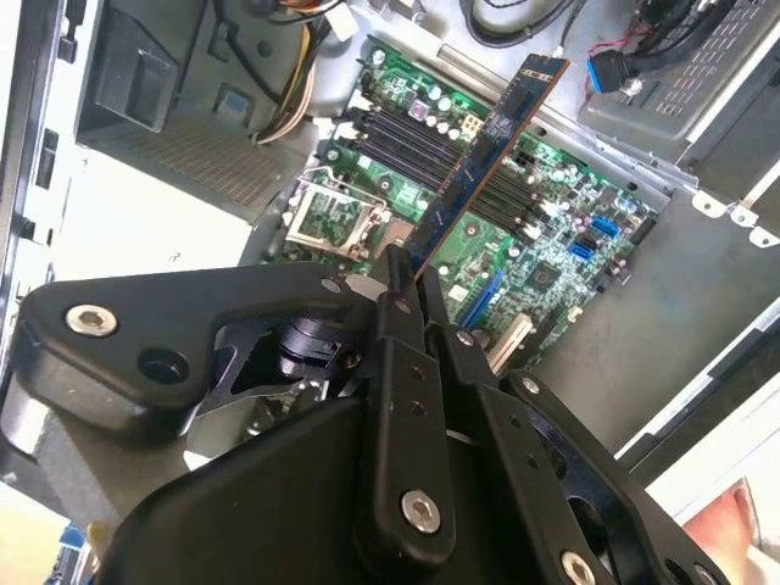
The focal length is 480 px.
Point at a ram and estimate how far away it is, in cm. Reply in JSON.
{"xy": [489, 146], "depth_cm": 14.4}
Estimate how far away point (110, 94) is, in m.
0.20
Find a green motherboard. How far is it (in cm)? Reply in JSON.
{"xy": [535, 256], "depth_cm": 38.1}
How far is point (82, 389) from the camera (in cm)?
6.3
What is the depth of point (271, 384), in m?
0.10
